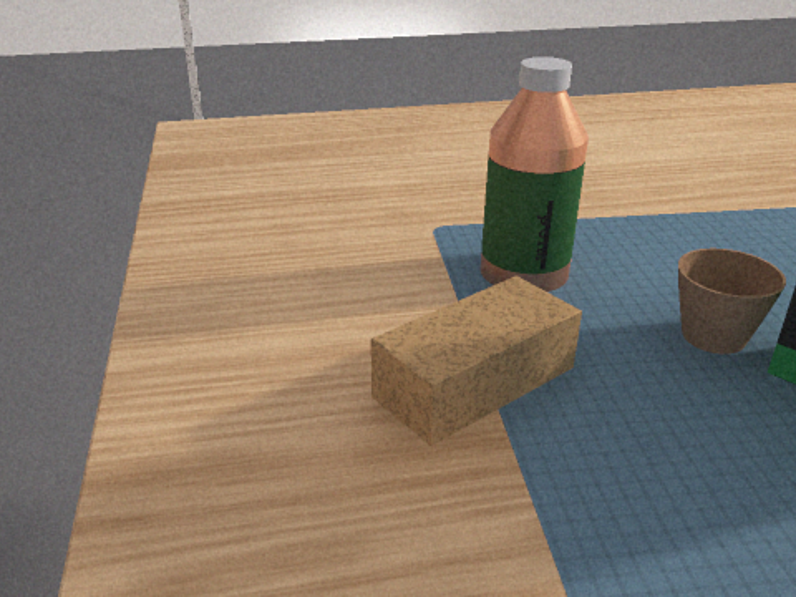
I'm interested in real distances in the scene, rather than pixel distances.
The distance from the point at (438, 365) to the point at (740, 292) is 213 mm.
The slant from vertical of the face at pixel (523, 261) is 0°.
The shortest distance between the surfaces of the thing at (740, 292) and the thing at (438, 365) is 68 mm.
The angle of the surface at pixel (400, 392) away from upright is 0°.
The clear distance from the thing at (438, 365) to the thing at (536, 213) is 46 mm.
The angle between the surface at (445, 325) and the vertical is 90°.
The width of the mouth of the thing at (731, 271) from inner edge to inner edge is 54 mm.
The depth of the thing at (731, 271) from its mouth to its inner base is 39 mm.
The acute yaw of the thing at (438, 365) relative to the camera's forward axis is 51°.
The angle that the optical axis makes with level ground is 32°.
